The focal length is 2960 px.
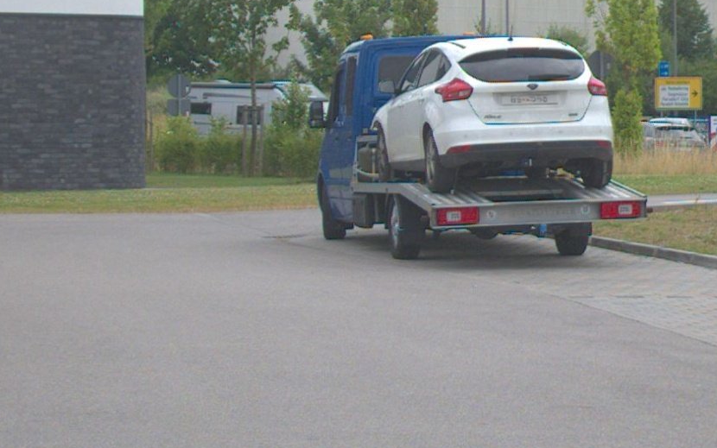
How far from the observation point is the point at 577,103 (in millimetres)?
27654

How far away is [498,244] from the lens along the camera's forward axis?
90.2 feet

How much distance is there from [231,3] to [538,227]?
31.5m

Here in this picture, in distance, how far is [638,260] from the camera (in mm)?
28462

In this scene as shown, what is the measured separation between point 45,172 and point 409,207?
18.7m

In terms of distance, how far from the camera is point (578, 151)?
2770 cm

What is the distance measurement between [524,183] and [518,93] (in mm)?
1325

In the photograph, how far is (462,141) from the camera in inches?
1096

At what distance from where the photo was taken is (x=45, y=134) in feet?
159

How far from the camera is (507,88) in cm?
2763

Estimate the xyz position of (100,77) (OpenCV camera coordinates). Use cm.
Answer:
(-424, -240, 4893)

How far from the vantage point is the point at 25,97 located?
48.3 m

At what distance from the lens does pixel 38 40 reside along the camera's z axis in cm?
4830

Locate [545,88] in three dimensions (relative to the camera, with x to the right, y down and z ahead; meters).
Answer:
(1.75, -1.26, 27.64)

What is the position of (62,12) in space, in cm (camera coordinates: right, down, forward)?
(-483, -344, 4856)
